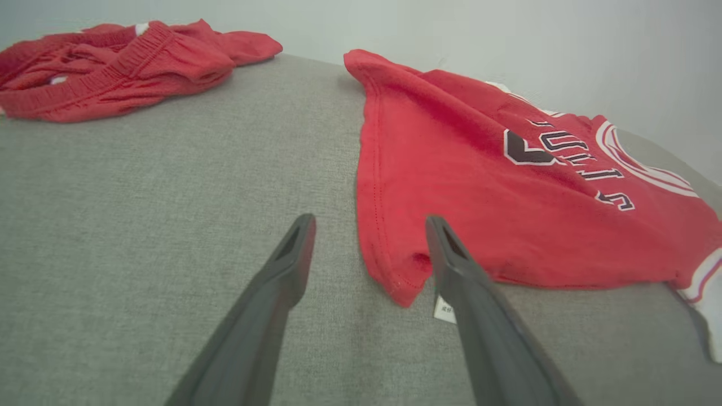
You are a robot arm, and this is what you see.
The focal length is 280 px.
closer to viewer pixel [434, 60] vs pixel [282, 202]	pixel [282, 202]
farthest of pixel [340, 264] and pixel [524, 16]	pixel [524, 16]
true distance pixel [391, 120] to pixel [282, 202]	5.4 inches
distance camera to pixel [257, 16]	20.7 inches
range pixel [340, 264] to pixel [73, 130]	8.9 inches
line length pixel [434, 60] to pixel [524, 16]	7.8 inches
pixel [73, 130] depth from viewpoint	7.5 inches
range to pixel [391, 120]	10.2 inches
